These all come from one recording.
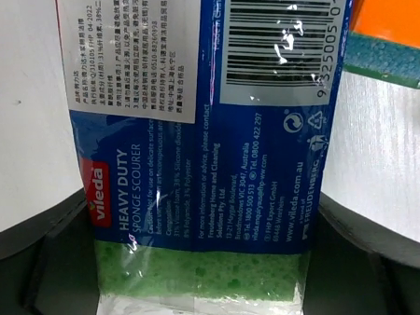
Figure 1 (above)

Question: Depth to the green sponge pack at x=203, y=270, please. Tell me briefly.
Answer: 11.3 cm from the camera.

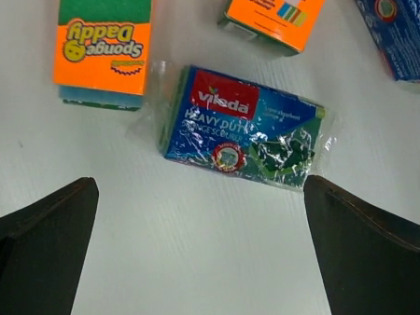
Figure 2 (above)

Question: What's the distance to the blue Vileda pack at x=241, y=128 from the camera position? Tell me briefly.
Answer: 27.9 cm.

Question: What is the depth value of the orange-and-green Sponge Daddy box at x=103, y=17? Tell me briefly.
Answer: 26.5 cm, roughly.

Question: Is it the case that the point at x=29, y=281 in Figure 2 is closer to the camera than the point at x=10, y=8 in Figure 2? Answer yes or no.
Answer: Yes

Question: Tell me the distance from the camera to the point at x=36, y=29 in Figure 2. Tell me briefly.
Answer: Depth: 30.2 cm.

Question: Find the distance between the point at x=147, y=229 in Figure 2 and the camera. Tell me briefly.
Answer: Maybe 34.6 cm.

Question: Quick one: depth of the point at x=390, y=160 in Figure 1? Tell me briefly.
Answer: 16.8 cm, roughly.

